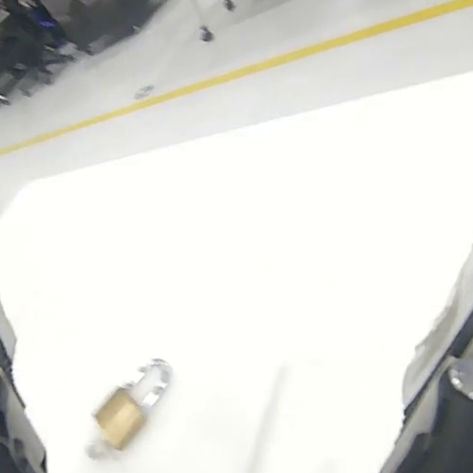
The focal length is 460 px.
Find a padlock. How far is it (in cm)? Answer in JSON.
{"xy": [120, 418], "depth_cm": 37.6}
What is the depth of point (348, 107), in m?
0.494
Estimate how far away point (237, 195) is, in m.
0.497
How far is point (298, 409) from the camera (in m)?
0.312
